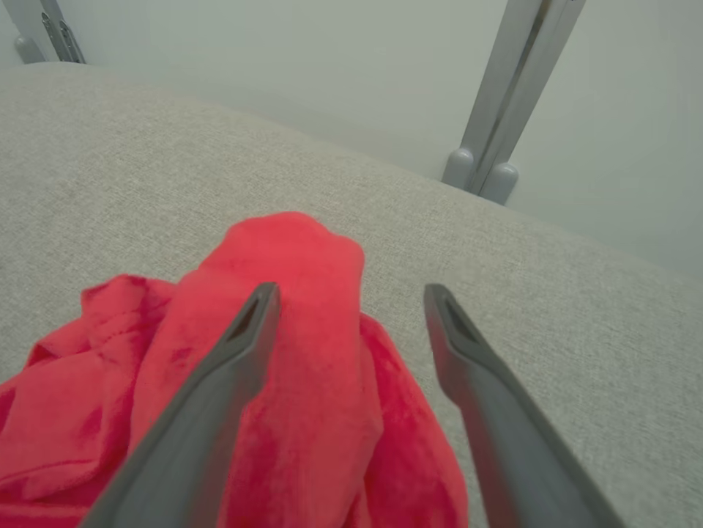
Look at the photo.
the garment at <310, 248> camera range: 0.134 metres
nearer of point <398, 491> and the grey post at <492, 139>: point <398, 491>
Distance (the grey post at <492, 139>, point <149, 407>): 0.553 metres
